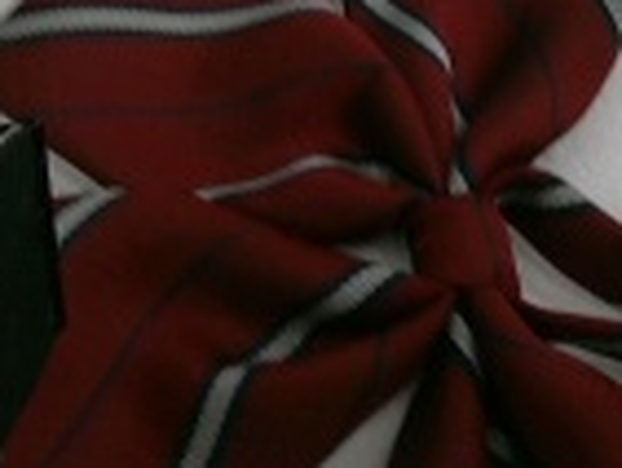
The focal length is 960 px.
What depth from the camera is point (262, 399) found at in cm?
14.5

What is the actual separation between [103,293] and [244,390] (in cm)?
2.8

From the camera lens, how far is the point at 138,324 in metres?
0.152

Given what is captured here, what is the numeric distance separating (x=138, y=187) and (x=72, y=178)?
17 mm

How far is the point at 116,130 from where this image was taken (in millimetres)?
164

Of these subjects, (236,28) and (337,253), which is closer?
(337,253)

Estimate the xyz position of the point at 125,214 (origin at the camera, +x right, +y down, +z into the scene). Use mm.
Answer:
(-29, -3, 153)

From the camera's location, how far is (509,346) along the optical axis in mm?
141

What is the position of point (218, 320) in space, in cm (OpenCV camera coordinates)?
(-1.4, 1.3, 15.2)

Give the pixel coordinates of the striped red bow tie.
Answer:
[377, 333]

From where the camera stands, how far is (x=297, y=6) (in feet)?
0.567

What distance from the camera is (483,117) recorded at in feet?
0.524

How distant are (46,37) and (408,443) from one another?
0.092m

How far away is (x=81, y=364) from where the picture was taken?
5.95 inches

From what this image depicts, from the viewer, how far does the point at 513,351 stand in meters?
0.141

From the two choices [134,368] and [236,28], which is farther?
[236,28]
